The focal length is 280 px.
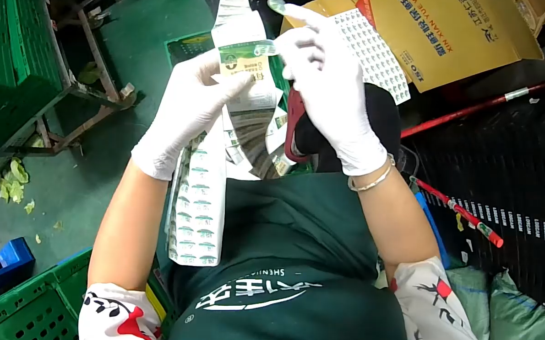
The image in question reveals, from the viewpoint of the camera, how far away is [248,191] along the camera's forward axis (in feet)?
1.680

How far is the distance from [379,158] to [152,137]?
23.6 centimetres

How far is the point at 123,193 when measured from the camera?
0.278 meters

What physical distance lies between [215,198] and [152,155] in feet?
0.299

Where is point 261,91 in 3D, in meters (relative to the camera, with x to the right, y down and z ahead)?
(-0.011, -0.088, 0.308)

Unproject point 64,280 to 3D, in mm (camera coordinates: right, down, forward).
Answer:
(-357, 189, 364)

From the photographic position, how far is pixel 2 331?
0.181 meters

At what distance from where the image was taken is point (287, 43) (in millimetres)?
259

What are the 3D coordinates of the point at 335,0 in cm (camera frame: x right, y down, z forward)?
(21.0, -51.3, 72.8)

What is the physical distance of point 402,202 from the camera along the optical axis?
0.985 ft

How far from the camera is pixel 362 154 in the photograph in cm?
27.6

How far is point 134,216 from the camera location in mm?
280

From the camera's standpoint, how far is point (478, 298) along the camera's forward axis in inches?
32.84

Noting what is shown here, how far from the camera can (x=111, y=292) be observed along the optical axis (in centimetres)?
27.1
